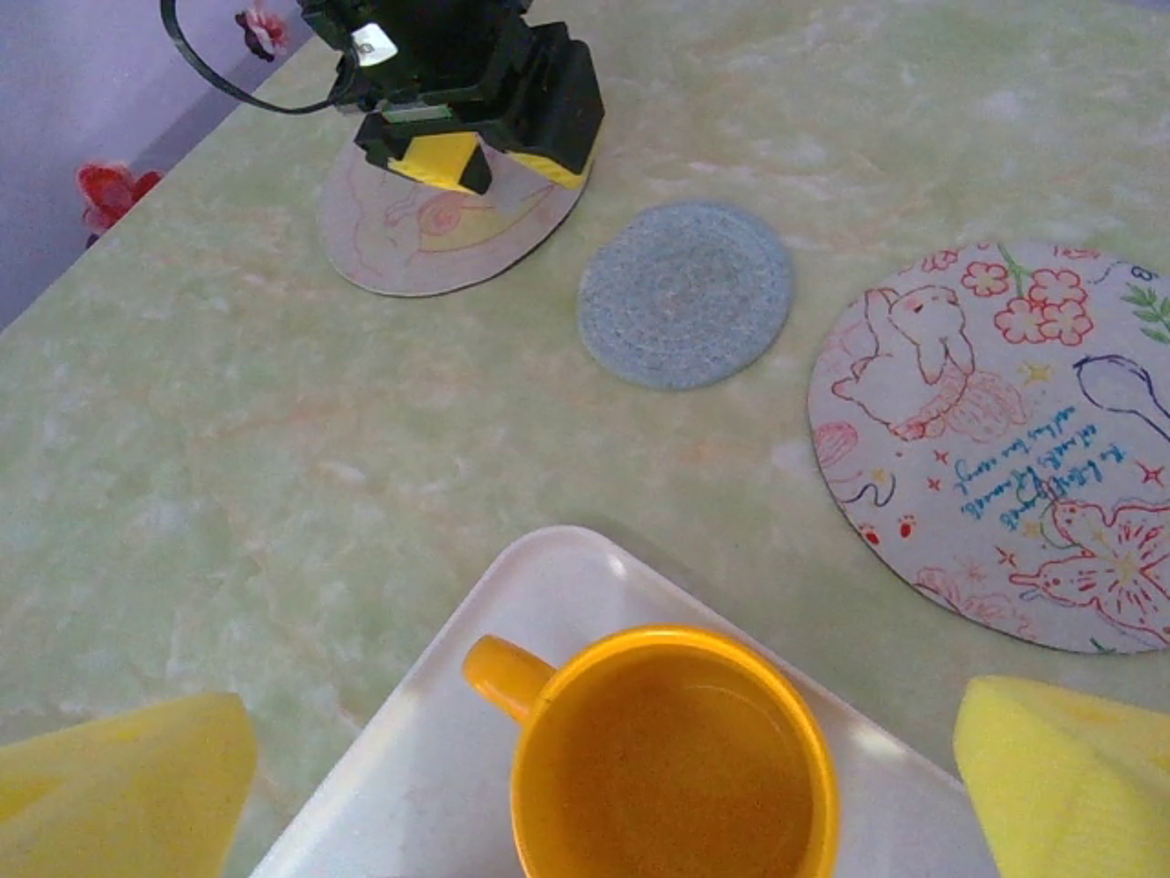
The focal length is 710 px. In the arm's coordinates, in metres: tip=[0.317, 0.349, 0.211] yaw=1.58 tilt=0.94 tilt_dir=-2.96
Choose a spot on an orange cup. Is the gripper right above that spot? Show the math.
Orange cup: at (666, 767)
Where the gripper would land: (727, 777)
Offset right in the picture ≈ -0.022 m
Offset up in the picture ≈ 0.004 m
Picture right, in the arm's axes = (cos(yaw), sin(yaw)) = (cos(1.58), sin(1.58)) = (-0.009, 1.000)
Picture up, in the arm's axes = (-sin(yaw), cos(yaw)) = (-1.000, -0.009)
Move = offset right * picture right + offset up * picture up = -0.022 * (-0.009, 1.000) + 0.004 * (-1.000, -0.009) = (-0.004, -0.022) m
Goal = tip + move = (0.317, 0.349) + (-0.004, -0.022) = (0.313, 0.327) m
Length of the move = sqrt((-0.004)^2 + (-0.022)^2) = 0.022 m
Lined up (within 0.02 m)? 0.022 >= 0.02, so no
